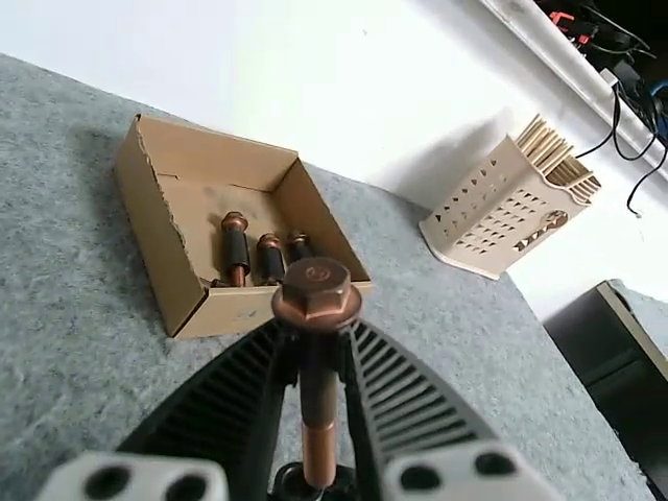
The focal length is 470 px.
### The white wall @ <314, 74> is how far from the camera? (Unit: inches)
19.1 in

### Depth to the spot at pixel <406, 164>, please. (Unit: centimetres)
63.5 cm

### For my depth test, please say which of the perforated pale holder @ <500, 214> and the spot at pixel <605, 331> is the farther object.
the spot at pixel <605, 331>

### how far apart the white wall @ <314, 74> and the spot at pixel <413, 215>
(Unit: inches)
10.2 in

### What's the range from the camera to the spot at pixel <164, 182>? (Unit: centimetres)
38.1 cm

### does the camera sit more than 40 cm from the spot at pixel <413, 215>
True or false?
true

